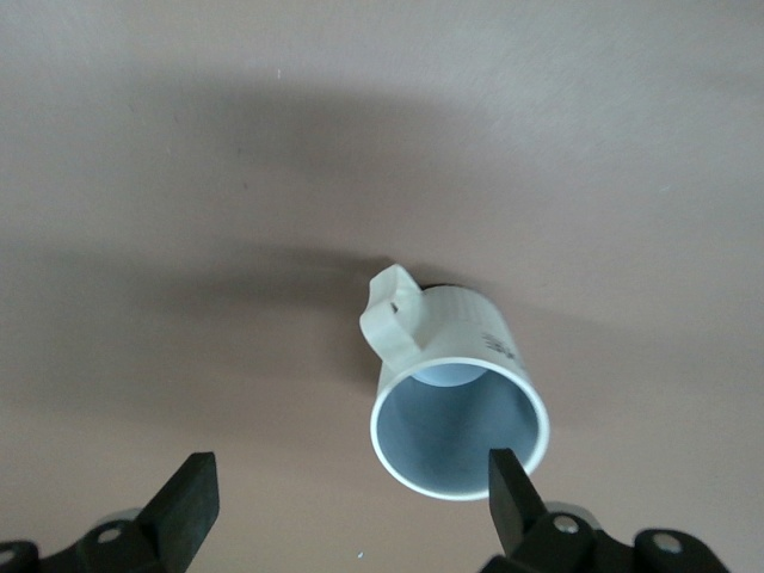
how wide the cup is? 6.8 cm
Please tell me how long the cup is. 11.8 cm
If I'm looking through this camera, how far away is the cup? 29.4 cm
